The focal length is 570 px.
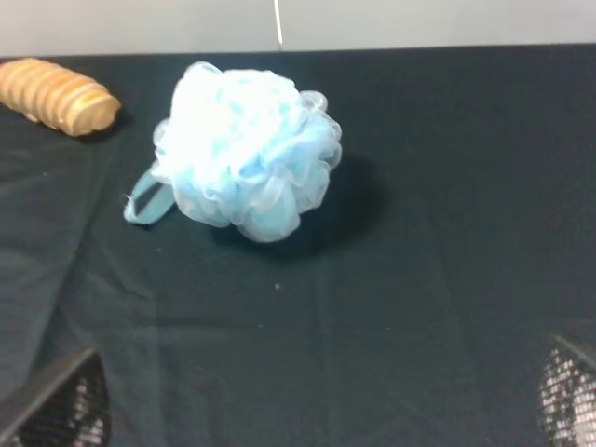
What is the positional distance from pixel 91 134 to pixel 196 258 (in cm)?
20.8

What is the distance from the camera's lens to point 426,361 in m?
0.41

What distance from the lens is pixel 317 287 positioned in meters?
0.46

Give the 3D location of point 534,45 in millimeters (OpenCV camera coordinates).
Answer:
(275, -210, 671)

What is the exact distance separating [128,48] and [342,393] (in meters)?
0.50

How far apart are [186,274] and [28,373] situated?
0.444 feet

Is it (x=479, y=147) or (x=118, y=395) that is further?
(x=479, y=147)

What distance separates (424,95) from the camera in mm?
616

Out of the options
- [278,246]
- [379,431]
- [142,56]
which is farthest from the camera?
[142,56]

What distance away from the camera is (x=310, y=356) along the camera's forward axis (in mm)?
419

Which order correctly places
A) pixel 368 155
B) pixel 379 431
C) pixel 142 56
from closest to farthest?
pixel 379 431 < pixel 368 155 < pixel 142 56

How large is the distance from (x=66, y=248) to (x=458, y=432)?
349mm

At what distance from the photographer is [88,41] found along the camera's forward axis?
682mm

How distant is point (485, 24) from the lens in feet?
2.17

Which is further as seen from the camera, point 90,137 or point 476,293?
point 90,137

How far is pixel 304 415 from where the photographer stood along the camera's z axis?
0.39 meters

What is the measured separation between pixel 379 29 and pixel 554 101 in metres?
0.21

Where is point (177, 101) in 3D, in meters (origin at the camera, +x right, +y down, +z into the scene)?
(-0.096, -0.096, 0.446)

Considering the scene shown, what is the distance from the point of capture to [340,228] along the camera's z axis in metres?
0.50

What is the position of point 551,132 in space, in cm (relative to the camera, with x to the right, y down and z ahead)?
(25.0, -9.1, 56.8)

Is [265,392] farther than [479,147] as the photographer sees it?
No

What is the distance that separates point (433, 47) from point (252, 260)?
1.213 feet

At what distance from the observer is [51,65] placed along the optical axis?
0.61m
